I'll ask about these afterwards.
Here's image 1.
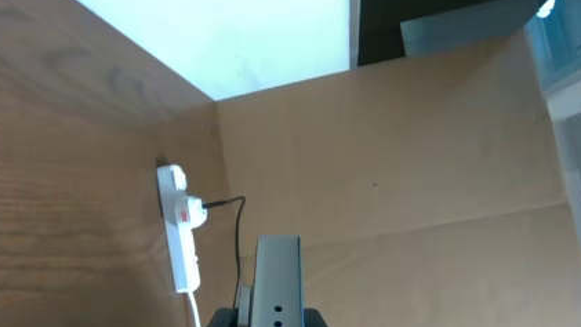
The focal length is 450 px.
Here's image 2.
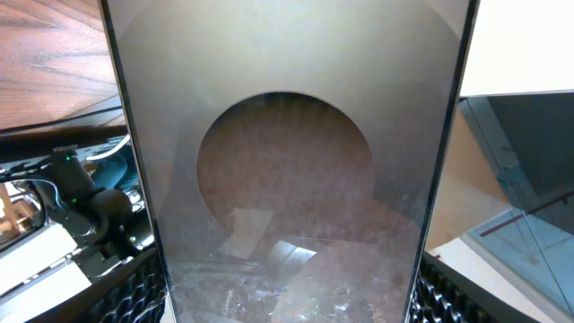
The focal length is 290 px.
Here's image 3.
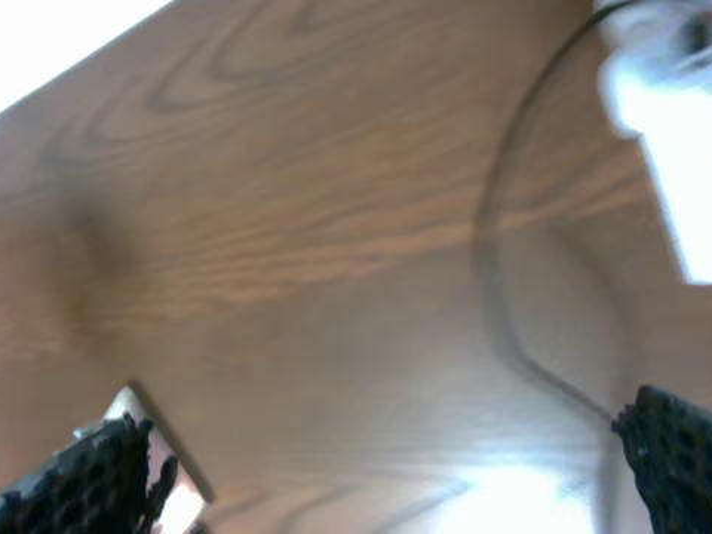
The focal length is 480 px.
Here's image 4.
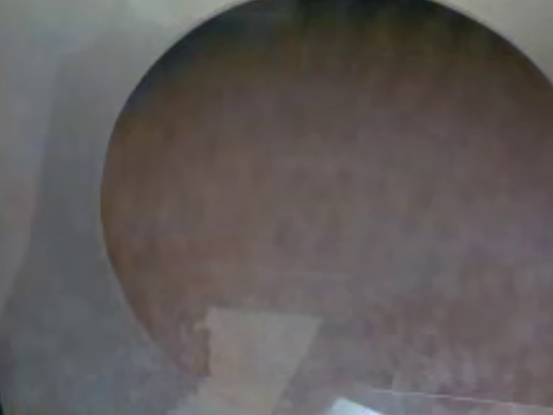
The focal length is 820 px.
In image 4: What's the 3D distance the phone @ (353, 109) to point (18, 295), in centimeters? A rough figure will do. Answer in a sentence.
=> A string stretched from the phone @ (353, 109) to point (18, 295) would measure 4 cm.
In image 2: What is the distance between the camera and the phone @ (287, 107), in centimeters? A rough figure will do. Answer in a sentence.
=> The z-distance from the camera to the phone @ (287, 107) is 7 cm.
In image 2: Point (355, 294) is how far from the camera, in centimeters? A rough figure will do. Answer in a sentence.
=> From the lens, point (355, 294) is about 9 cm away.
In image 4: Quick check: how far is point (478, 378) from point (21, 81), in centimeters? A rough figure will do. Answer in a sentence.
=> distance from point (478, 378) to point (21, 81) is roughly 5 cm
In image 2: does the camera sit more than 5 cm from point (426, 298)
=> yes
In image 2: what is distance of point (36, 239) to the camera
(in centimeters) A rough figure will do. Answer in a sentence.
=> Point (36, 239) lies at roughly 41 cm from the camera.
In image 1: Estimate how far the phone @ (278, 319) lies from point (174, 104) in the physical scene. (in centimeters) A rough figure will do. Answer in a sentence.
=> Point (174, 104) and the phone @ (278, 319) sit about 84 cm from each other.
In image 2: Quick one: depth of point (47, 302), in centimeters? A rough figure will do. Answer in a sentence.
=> The camera is separated from point (47, 302) by 43 cm.
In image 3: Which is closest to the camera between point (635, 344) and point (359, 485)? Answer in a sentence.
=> Of point (635, 344) and point (359, 485), the one in front from the camera's view is point (635, 344).
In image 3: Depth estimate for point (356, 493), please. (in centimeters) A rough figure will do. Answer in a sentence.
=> The range from the camera to point (356, 493) is 41 cm.
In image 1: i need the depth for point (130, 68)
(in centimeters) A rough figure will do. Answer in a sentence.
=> The picture puts point (130, 68) at a depth of 71 cm.
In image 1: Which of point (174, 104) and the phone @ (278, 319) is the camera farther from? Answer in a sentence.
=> In terms of distance to the camera, between point (174, 104) and the phone @ (278, 319) the larger belongs to point (174, 104).
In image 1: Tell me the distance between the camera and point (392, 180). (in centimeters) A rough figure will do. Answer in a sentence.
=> Measured from the camera, point (392, 180) is 107 cm away.
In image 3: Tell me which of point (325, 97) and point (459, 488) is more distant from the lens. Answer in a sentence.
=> Checking point (325, 97) against point (459, 488), the farther from the camera turns out to be point (325, 97).
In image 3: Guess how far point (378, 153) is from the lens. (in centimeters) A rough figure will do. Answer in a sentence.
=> The camera sees point (378, 153) at a depth of 41 cm.
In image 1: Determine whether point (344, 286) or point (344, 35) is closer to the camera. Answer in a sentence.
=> Comparing point (344, 286) with point (344, 35), the nearer to the camera is point (344, 35).
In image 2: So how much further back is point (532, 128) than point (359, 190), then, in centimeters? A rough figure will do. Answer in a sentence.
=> Depth-wise, point (532, 128) exceeds point (359, 190) by 76 cm.
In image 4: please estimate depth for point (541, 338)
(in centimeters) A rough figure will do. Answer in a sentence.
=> The estimated depth of point (541, 338) from the camera is 8 cm.
